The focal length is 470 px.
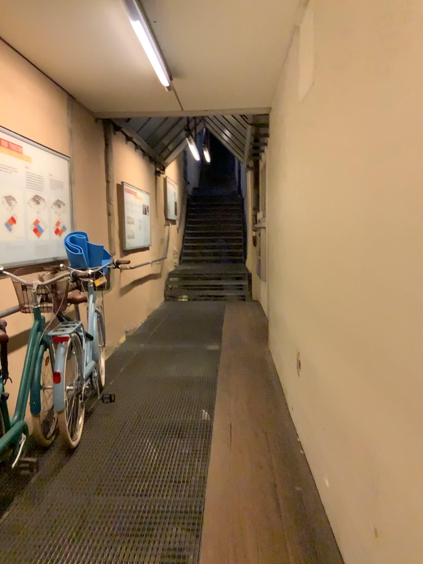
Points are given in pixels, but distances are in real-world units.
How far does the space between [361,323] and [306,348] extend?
1146 mm

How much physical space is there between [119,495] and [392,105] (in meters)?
2.14

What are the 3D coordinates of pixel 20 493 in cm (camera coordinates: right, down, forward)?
(-95, 108, 233)

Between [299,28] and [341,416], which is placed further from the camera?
[299,28]

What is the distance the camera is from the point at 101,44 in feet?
10.1

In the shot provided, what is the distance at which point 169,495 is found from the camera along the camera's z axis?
236 cm

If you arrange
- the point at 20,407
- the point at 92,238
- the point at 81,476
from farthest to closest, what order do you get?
1. the point at 92,238
2. the point at 20,407
3. the point at 81,476

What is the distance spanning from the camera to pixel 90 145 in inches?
189

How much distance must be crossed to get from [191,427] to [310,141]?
1998 millimetres

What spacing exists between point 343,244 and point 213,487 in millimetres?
1447

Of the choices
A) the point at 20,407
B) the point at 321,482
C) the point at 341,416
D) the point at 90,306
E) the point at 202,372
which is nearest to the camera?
the point at 341,416

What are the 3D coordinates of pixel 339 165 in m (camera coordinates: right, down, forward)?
(0.53, -0.45, 1.92)

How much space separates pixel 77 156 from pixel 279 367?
268 cm

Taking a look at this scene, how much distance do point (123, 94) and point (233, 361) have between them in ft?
8.77

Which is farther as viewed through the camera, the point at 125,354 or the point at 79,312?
the point at 125,354

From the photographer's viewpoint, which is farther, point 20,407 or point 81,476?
point 20,407

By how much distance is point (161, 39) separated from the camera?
3.08 meters

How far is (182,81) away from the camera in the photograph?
12.6ft

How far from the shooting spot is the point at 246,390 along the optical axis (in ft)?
12.7

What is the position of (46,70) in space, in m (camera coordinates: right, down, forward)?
(-1.26, -1.57, 3.58)

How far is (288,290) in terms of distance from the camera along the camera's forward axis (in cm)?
344

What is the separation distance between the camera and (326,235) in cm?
219

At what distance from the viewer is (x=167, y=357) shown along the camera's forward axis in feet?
15.5
